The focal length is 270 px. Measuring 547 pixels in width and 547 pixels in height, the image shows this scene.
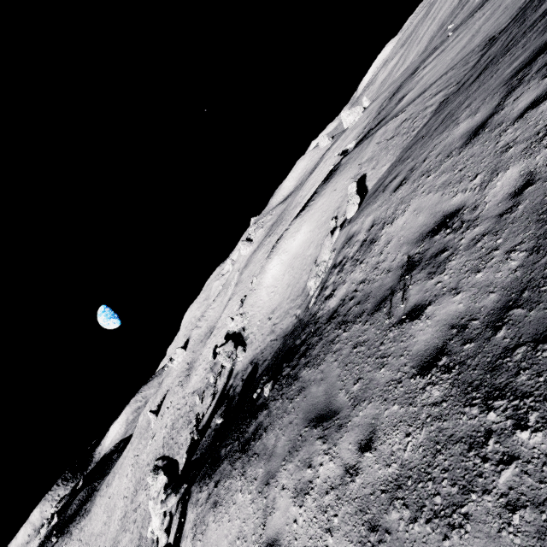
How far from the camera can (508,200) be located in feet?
13.0

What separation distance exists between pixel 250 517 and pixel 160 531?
6182mm

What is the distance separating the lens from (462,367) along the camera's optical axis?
2979 mm

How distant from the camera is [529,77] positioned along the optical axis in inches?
205

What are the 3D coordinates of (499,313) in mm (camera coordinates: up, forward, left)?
(-430, 2961, -2447)

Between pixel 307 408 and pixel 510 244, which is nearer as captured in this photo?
pixel 510 244

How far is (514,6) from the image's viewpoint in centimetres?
1078

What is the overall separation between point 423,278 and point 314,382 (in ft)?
10.3

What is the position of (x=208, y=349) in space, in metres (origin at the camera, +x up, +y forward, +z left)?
(-12.48, 44.62, 10.53)

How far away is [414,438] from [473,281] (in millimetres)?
2113

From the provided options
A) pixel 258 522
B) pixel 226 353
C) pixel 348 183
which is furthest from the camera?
pixel 226 353

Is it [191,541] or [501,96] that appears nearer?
[501,96]

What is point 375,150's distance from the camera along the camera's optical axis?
12906 millimetres

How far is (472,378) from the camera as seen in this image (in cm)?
277

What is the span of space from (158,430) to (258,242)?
3981 cm

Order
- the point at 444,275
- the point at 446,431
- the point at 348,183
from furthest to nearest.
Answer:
the point at 348,183
the point at 444,275
the point at 446,431

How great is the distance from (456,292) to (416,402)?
1.59m

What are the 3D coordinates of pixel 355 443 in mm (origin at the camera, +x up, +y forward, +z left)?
(-2314, 3730, -1113)

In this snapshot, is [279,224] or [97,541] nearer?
[279,224]

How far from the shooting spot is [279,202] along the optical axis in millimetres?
68562

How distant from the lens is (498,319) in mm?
2920

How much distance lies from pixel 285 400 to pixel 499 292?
16.9 ft

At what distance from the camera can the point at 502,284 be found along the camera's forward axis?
10.4 ft
